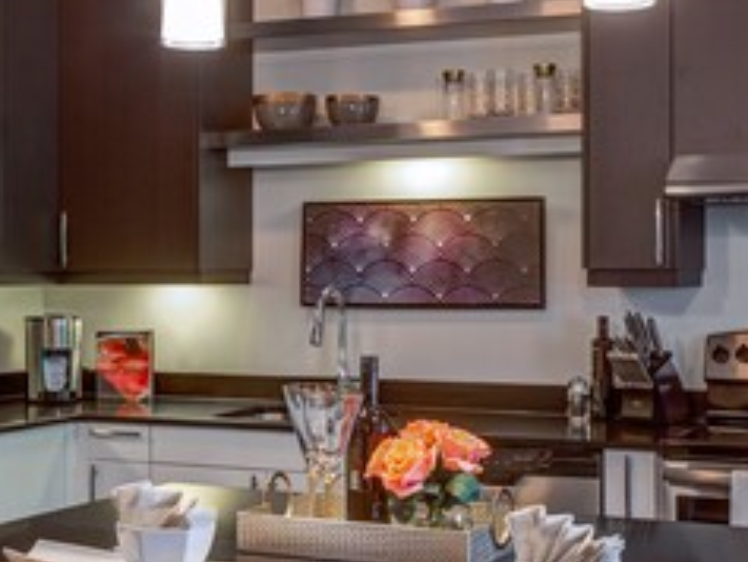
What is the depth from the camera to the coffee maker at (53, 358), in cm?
489.8
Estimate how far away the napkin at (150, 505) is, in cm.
210.7
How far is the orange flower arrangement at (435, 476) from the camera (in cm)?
222.3
